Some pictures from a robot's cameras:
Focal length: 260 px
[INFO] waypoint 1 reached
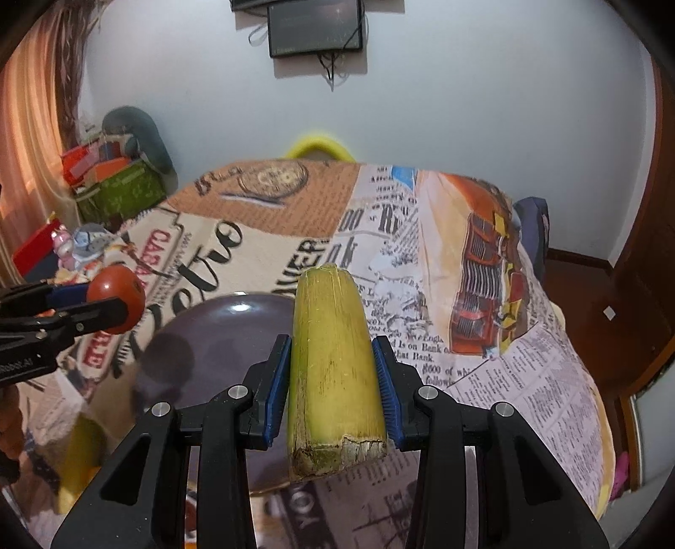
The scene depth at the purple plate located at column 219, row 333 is 23.7cm.
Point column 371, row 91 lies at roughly 90.7cm from the camera.
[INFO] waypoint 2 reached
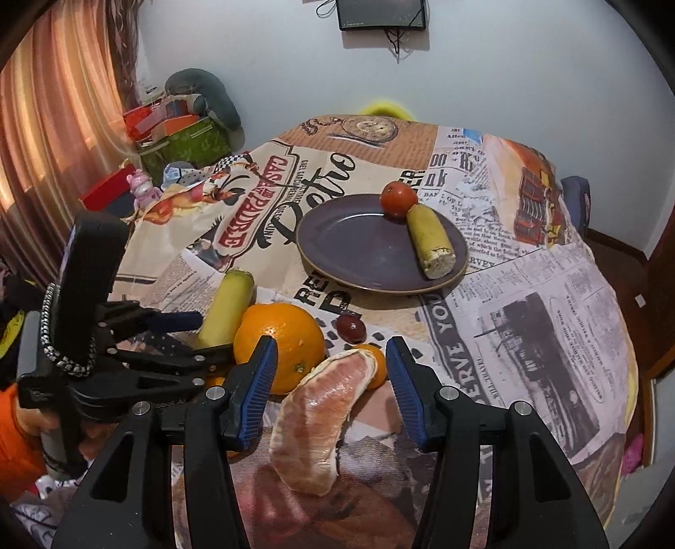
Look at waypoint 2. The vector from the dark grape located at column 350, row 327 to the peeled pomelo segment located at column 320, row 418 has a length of 8.5cm.
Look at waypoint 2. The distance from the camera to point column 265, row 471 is 14.0cm.
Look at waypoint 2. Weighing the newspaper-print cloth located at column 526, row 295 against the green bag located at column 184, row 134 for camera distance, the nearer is the newspaper-print cloth.
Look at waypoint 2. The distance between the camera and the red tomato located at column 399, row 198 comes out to 30.7cm.
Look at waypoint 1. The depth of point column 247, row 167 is 47.8cm.
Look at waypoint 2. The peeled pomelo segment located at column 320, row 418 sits 14.6cm from the camera.
